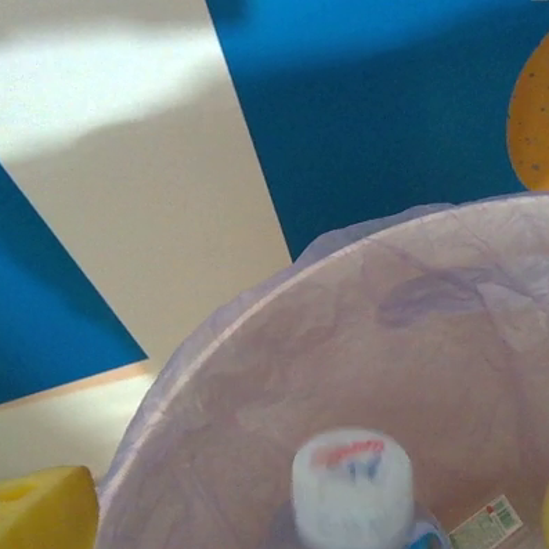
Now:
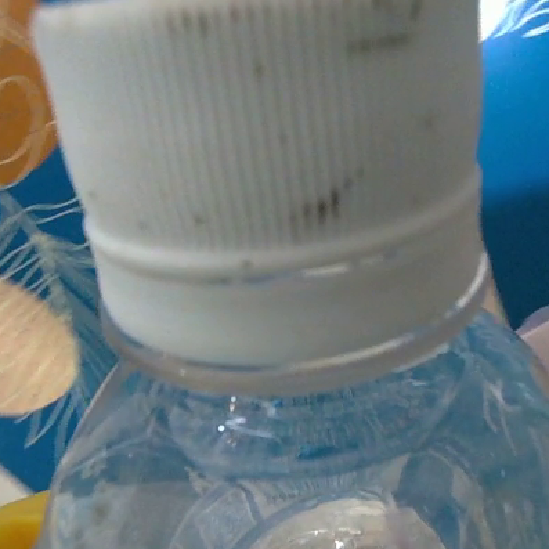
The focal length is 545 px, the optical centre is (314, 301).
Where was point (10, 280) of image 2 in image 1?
out of view
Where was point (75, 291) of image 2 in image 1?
out of view
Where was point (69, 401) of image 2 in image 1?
out of view
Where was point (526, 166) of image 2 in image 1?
[314, 21]
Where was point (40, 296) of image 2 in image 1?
out of view
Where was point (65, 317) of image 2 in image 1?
out of view
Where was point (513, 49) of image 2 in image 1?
out of view
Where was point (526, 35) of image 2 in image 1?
out of view
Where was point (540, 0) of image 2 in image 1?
out of view
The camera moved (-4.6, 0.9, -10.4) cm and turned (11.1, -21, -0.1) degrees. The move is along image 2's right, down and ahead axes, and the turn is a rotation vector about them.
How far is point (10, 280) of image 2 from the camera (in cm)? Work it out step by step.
Same point in image 1: out of view, so can't triangulate
Depth ~ 43.6 cm
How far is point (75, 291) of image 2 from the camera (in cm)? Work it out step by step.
Same point in image 1: out of view, so can't triangulate
Depth ~ 43.9 cm
